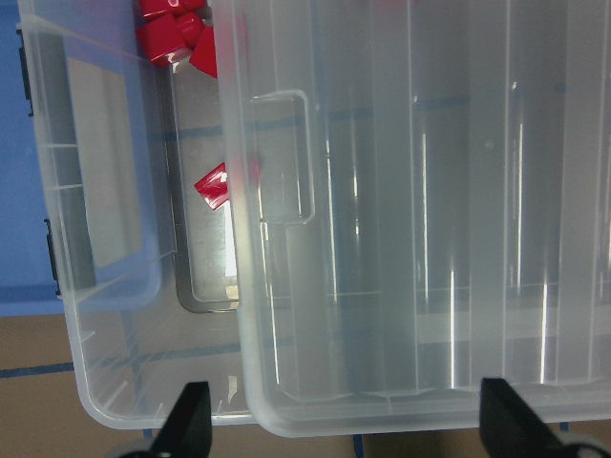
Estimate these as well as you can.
offset to the box at 95,401, gripper frame	6.3 in left, 3.0 in down, 5.3 in forward.
